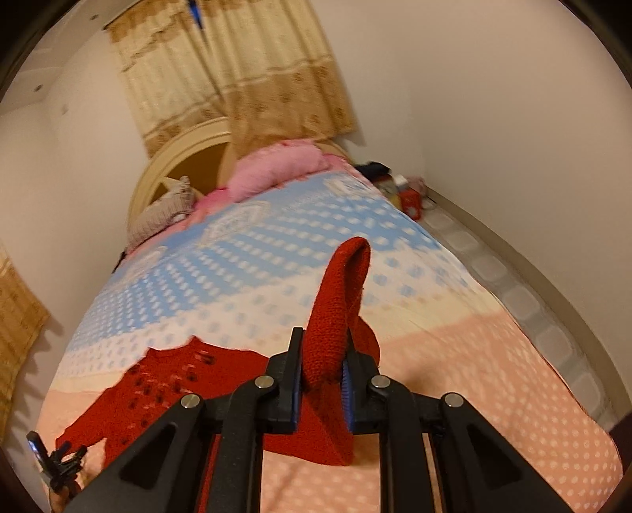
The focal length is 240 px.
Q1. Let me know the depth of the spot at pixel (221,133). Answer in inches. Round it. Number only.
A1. 51

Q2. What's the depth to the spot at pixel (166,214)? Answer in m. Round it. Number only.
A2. 1.32

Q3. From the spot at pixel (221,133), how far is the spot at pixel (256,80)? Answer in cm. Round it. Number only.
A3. 42

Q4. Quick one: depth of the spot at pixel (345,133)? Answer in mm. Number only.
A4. 1433

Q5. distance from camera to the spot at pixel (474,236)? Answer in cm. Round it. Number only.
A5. 130

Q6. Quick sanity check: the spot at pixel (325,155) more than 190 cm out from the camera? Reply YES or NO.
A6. NO.

